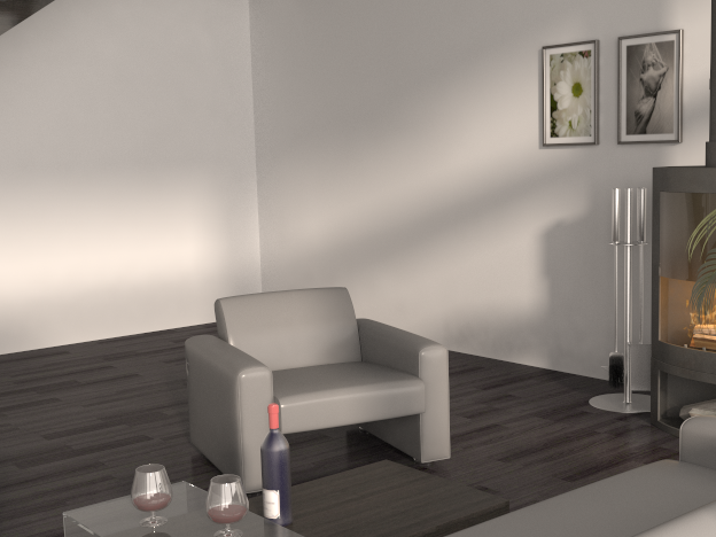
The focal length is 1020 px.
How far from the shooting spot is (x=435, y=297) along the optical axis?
272 inches

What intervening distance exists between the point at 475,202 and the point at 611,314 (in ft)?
4.03

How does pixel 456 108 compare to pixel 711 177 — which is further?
pixel 456 108

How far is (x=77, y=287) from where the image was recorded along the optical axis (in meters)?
7.55

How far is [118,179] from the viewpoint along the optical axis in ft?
25.3

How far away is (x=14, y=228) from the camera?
23.7 feet

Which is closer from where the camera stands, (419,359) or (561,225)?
(419,359)

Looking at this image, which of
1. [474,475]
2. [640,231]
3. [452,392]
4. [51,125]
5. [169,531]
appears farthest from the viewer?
[51,125]

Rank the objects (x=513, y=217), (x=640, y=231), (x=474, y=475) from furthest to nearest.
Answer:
(x=513, y=217) > (x=640, y=231) > (x=474, y=475)

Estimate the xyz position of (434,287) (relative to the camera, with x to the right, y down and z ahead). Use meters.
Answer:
(0.52, 0.13, 6.91)

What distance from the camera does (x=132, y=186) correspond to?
7776mm

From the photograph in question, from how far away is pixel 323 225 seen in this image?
25.7 ft

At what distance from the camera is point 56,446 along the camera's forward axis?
15.9ft

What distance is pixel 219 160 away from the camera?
824 centimetres

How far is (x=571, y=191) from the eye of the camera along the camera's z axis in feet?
19.4

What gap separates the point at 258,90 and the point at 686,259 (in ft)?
15.2

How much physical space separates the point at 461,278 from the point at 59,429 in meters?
2.79

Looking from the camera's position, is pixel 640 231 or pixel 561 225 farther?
pixel 561 225

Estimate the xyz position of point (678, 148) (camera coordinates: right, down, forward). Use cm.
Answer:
(168, -63, 534)

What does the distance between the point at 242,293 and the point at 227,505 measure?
586 centimetres

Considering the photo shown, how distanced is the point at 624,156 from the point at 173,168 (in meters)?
3.76

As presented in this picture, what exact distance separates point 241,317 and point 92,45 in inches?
146

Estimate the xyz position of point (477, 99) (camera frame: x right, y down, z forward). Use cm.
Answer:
(76, -107, 643)
